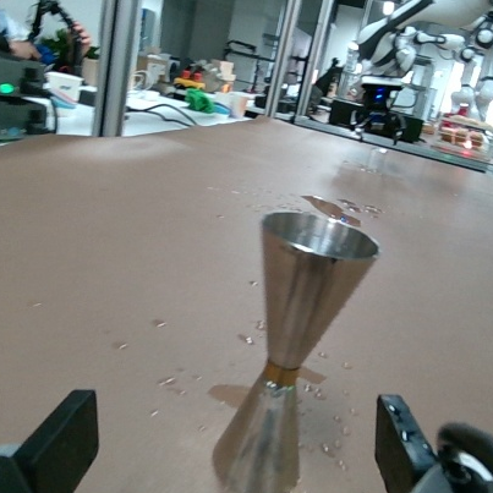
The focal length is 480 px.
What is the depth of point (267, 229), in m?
0.196
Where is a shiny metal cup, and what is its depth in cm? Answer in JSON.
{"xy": [318, 257], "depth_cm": 18.0}
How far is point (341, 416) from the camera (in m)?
0.269
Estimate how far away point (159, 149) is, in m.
0.858
